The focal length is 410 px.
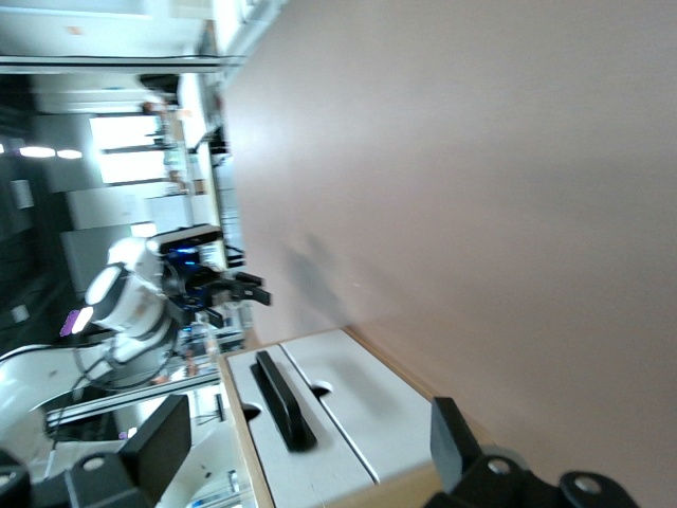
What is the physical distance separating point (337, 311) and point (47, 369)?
549 mm

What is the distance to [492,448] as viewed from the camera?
1.139 ft

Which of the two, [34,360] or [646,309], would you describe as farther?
[34,360]

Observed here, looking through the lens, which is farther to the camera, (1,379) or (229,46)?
(229,46)

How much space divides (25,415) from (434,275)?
2.732 feet

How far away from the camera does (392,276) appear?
0.493 m

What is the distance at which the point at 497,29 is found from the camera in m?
0.284

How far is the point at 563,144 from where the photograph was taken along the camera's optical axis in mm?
252

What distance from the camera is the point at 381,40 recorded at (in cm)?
42.8

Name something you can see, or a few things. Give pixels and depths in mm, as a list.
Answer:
- drawer [349,403]: 451 mm

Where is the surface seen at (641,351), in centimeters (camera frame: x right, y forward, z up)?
(17.0, 22.9, -5.4)

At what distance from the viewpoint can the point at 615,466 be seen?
0.256 m

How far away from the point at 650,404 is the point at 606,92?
0.177 m

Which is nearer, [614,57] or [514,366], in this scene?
[614,57]

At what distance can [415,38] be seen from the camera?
373 mm

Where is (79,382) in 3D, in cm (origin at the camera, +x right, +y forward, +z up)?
(-49.1, 76.2, -23.8)

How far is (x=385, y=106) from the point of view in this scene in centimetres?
44.2

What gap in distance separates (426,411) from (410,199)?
22.2 centimetres
